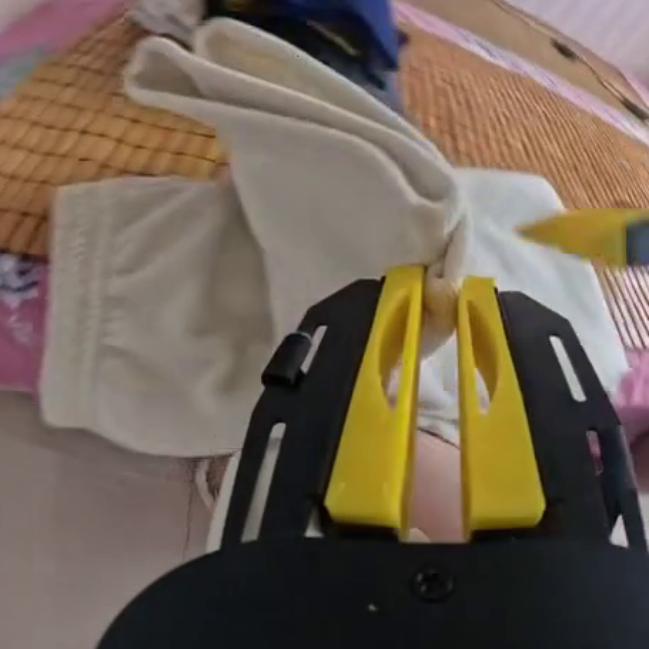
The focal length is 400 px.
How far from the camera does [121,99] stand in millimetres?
502

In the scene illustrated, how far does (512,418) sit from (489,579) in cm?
3.4

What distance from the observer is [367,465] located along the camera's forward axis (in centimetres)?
7.2

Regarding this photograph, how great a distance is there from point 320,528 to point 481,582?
1.16 inches

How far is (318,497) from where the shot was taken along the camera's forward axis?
7.0 cm

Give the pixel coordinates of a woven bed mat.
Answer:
(558, 111)

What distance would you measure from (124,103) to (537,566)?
656mm

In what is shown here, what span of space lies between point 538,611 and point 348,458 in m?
0.042

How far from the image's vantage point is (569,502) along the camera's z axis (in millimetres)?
57

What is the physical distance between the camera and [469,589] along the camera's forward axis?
1.88 inches

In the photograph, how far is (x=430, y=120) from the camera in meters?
0.697

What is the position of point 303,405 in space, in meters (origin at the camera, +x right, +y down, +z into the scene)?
(-0.005, 0.017, 0.085)

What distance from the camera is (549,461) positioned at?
2.52 inches

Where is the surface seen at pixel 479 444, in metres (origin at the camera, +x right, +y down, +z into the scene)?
(0.028, 0.023, 0.071)

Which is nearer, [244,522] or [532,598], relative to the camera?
[532,598]

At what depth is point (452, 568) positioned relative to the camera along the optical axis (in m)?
0.051

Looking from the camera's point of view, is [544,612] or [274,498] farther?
[274,498]

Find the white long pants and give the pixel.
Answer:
(330, 183)
